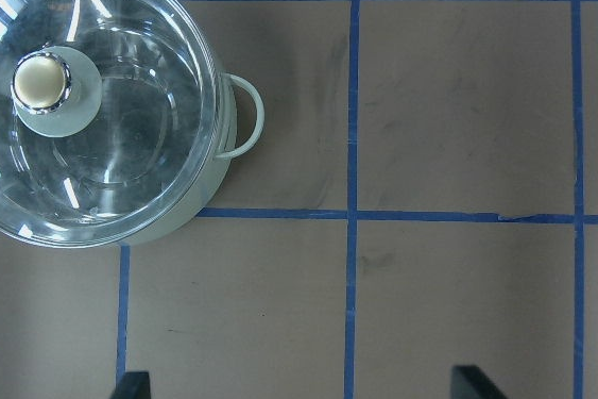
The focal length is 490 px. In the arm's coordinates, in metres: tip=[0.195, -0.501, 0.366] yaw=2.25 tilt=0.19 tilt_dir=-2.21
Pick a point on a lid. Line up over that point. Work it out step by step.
Lid: at (44, 83)
Spot straight below the gripper: (290, 282)
Offset right in the image ≈ -0.171 m
Offset up in the image ≈ 0.157 m
Image right, in the arm's axes = (cos(yaw), sin(yaw)) = (cos(2.25), sin(2.25)) = (-0.628, 0.778)
Image up, in the arm's axes = (-sin(yaw), cos(yaw)) = (-0.778, -0.628)
Move = offset right × image right + offset up × image up = -0.171 × (-0.628, 0.778) + 0.157 × (-0.778, -0.628) = (-0.015, -0.232) m
New position = tip + move = (0.195, -0.501) + (-0.015, -0.232) = (0.180, -0.733) m
Distance to move = √((-0.015)² + (-0.232)²) = 0.232 m
Lined up to begin with (within 0.02 m)? 0.232 ≥ 0.02, so no
